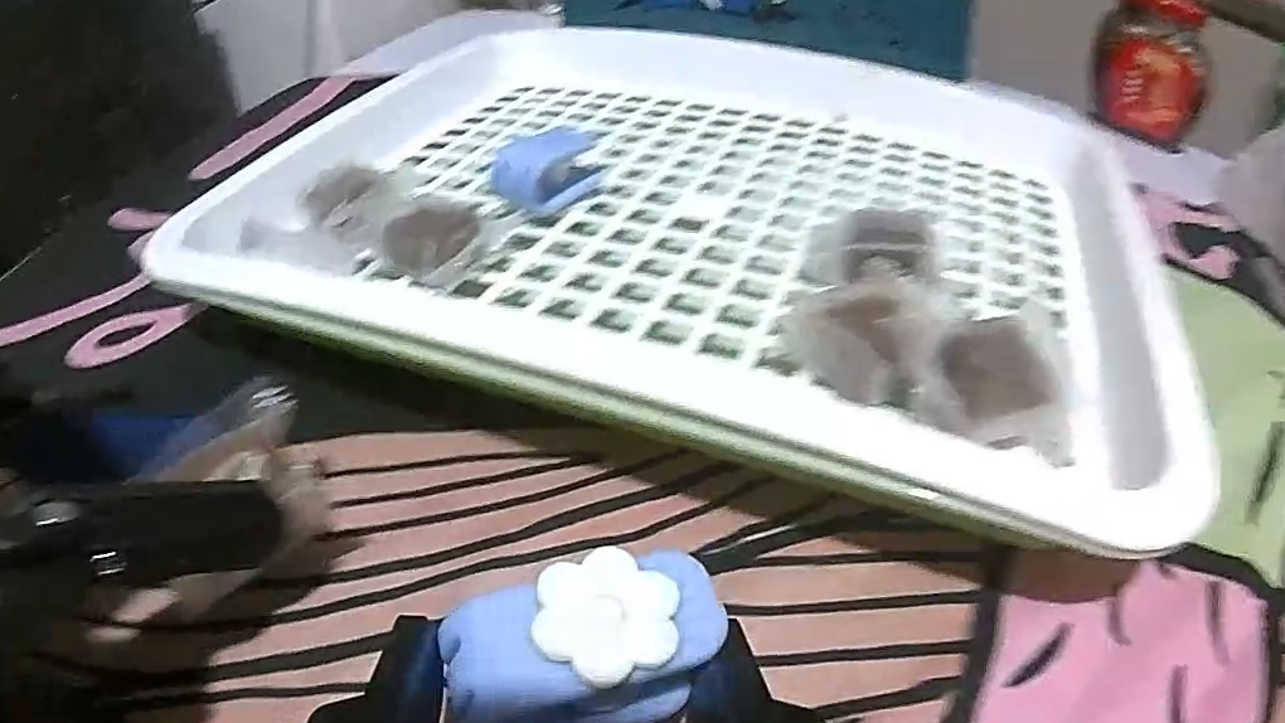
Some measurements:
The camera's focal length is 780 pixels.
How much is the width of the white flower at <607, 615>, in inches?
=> 0.7 inches
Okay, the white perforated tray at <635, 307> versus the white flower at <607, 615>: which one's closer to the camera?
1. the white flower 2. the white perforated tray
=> 1.
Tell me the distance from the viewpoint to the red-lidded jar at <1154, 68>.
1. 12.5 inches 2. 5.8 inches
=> 1.
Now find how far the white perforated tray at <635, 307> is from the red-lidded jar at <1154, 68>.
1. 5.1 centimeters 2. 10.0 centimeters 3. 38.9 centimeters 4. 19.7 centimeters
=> 3.
